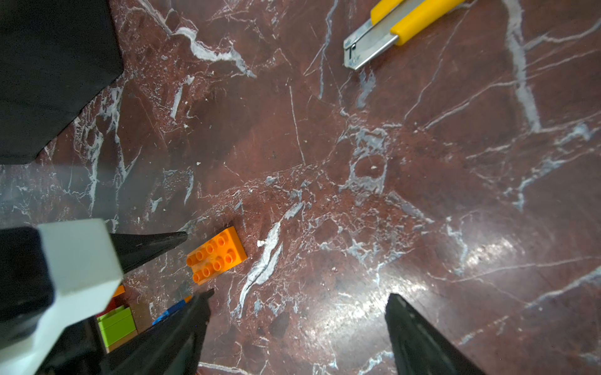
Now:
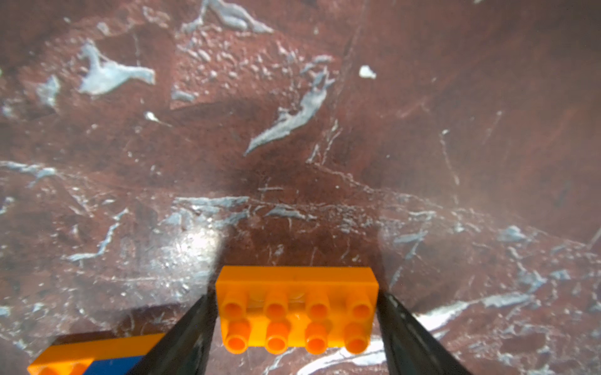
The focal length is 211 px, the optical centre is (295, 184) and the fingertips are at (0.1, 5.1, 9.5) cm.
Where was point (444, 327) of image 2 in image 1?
[279, 240]
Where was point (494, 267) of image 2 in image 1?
[275, 197]
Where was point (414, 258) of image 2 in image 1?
[245, 213]
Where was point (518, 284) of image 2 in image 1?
[292, 199]
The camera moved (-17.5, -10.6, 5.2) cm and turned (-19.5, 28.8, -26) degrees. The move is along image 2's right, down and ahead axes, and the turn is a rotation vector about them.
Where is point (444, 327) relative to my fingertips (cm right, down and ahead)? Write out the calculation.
In image 1: (279, 240)
Lens distortion: small
Without the rotation = (279, 240) rotated by (19.5, -28.8, 26) degrees = (151, 129)
Shift in x = 151 - 444 = -293 px
Pixels from centre = 151 - 295 = -144 px
Depth = (focal length * move right - pixels from centre * move ahead) / shift = (211 * (-17.5) - (-144) * 5.2) / (-293) = (-3692.5 - (-748.8)) / (-293) = -2943.7 / (-293) = 10.0 cm
Right of the camera ~ 7.1 cm
Down from the camera ~ 6.3 cm
Offset = (right, down, depth) - fingertips = (7.1, 6.3, 10.0) - (0.1, 5.1, 9.5) = (7.0, 1.2, 0.5) cm
Between the fingers? no
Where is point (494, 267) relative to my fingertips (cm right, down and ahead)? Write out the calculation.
In image 1: (275, 197)
Lens distortion: small
Without the rotation = (275, 197) rotated by (19.5, -28.8, 26) degrees = (164, 78)
Shift in x = 164 - 494 = -330 px
Pixels from centre = 164 - 295 = -131 px
Depth = (focal length * move right - pixels from centre * move ahead) / shift = (211 * (-17.5) - (-131) * 5.2) / (-330) = (-3692.5 - (-681.2)) / (-330) = -3011.3 / (-330) = 9.1 cm
Right of the camera ~ 8.6 cm
Down from the camera ~ 3.3 cm
Offset = (right, down, depth) - fingertips = (8.6, 3.3, 9.1) - (0.1, 5.1, 9.5) = (8.5, -1.8, -0.4) cm
Between the fingers? no
